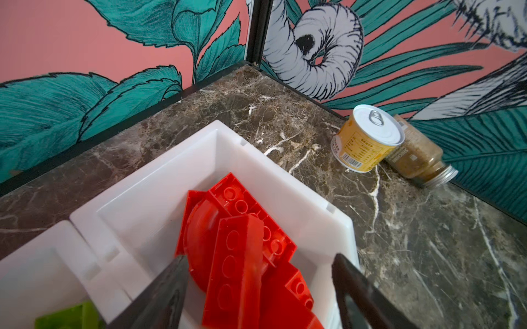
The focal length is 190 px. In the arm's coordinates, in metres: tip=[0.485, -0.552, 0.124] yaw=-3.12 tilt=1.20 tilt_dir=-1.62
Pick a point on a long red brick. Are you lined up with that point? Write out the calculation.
Long red brick: pixel (237, 256)
Spot straight below the gripper: (250, 277)
Error right in the picture ~ -0.009 m
Error up in the picture ~ 0.011 m
Picture right, in the arm's axes = (cos(yaw), sin(yaw)) = (cos(-3.12), sin(-3.12)) = (-1.000, -0.022)
Picture up, in the arm's axes = (-sin(yaw), cos(yaw)) = (0.022, -1.000)
Move = error right * picture right + error up * picture up = -0.009 * (-1.000, -0.022) + 0.011 * (0.022, -1.000) = (0.009, -0.011) m
New position = tip + move = (0.485, -0.552) + (0.009, -0.011) = (0.494, -0.563) m
Distance to move = sqrt(0.009**2 + (-0.011)**2) = 0.014 m
Lined up (within 0.02 m)? 0.014 < 0.02, so yes
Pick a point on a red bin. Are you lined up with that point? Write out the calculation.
Red bin: pixel (199, 136)
Spot straight below the gripper: (250, 277)
Error right in the picture ~ -0.048 m
Error up in the picture ~ 0.092 m
Picture right, in the arm's axes = (cos(yaw), sin(yaw)) = (cos(-3.12), sin(-3.12)) = (-1.000, -0.022)
Picture up, in the arm's axes = (-sin(yaw), cos(yaw)) = (0.022, -1.000)
Move = error right * picture right + error up * picture up = -0.048 * (-1.000, -0.022) + 0.092 * (0.022, -1.000) = (0.050, -0.091) m
New position = tip + move = (0.485, -0.552) + (0.050, -0.091) = (0.535, -0.643) m
Distance to move = sqrt(0.050**2 + (-0.091)**2) = 0.104 m
Lined up (within 0.02 m)? 0.104 >= 0.02, so no
